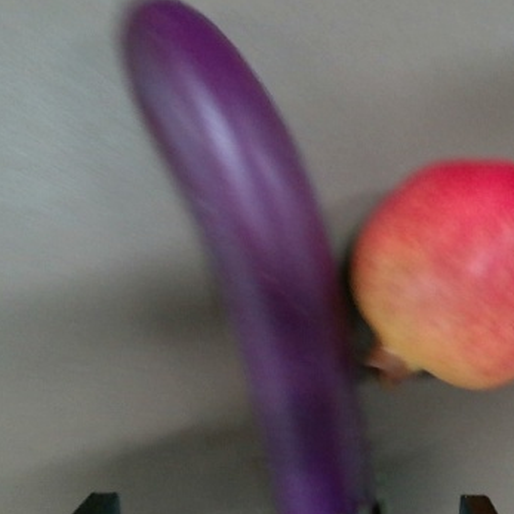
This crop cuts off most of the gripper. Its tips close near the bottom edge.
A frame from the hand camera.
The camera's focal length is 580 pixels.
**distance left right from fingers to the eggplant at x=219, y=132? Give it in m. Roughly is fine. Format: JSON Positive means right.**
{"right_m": -0.02}

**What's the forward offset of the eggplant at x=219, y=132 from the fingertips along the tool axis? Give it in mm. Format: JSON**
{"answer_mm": 16}

